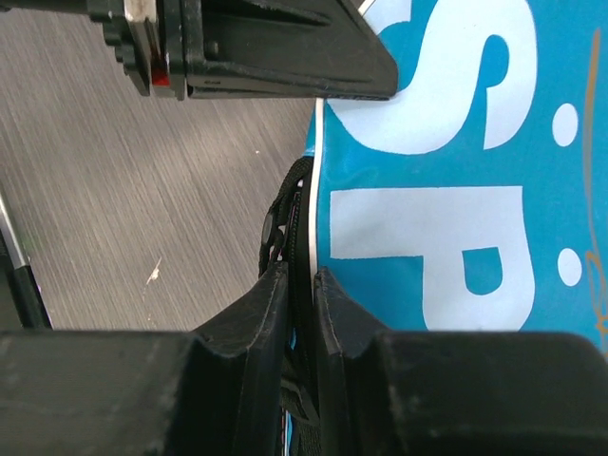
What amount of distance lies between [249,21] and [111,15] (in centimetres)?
4.6

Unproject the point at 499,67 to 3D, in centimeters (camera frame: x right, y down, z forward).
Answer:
(9.2, -7.6, 17.4)

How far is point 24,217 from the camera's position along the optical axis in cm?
31.7

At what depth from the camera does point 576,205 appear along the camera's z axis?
7.72 inches

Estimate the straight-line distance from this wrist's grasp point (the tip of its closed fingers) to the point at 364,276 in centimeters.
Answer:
2.8

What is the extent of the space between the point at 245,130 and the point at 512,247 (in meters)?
0.207

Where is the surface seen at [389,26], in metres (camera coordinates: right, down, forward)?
(0.035, -0.082, 0.151)

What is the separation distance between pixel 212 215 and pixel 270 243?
0.154 m

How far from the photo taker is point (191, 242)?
0.959ft

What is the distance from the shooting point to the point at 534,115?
0.605 ft

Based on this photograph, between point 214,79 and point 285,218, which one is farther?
point 285,218

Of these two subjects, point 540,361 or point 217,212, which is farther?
point 217,212

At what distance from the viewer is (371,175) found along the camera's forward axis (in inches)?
6.06

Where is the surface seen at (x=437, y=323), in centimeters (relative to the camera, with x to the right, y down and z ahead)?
(5.9, 4.3, 16.6)

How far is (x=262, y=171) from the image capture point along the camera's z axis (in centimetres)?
29.0

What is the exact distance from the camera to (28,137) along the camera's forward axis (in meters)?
0.325

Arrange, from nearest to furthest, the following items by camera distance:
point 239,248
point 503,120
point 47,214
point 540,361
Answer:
1. point 540,361
2. point 503,120
3. point 239,248
4. point 47,214

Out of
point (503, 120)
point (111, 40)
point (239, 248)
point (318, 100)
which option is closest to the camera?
point (111, 40)

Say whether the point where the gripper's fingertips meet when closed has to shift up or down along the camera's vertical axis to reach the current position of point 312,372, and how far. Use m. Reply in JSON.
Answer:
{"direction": "down", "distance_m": 0.034}

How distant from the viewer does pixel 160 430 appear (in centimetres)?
3.2

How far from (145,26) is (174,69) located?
1.5 centimetres

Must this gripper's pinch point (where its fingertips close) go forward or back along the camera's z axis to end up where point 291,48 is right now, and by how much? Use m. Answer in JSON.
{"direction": "back", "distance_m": 0.024}

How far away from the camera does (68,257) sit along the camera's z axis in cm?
30.7

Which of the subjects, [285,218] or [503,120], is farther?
[503,120]

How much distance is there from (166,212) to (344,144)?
7.72 inches

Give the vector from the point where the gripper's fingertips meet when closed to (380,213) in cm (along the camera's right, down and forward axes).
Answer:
(3.4, -2.4, 0.7)
